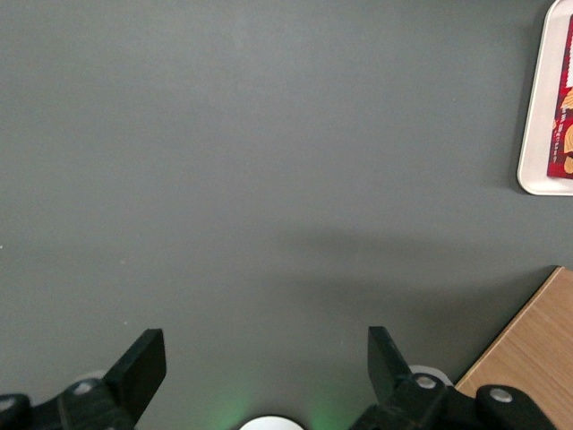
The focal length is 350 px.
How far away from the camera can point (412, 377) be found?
10.6cm

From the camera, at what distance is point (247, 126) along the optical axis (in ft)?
1.665

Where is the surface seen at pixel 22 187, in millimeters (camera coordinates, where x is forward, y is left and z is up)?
(544, 419, 50)

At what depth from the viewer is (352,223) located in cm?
53.8

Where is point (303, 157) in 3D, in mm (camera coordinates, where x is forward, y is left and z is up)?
(515, -22, 93)

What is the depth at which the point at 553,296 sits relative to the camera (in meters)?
0.519

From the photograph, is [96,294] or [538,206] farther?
[96,294]

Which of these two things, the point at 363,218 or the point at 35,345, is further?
the point at 35,345

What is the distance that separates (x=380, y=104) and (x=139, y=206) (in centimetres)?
39.6

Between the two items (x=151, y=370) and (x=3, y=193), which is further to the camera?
(x=3, y=193)

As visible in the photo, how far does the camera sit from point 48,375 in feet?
2.074

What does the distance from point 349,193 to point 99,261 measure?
1.381ft

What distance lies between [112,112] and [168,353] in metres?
0.410

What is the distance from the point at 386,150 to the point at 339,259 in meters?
0.181

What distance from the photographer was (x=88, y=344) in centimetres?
61.3

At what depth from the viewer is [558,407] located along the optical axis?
0.438 meters

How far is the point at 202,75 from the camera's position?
0.492m
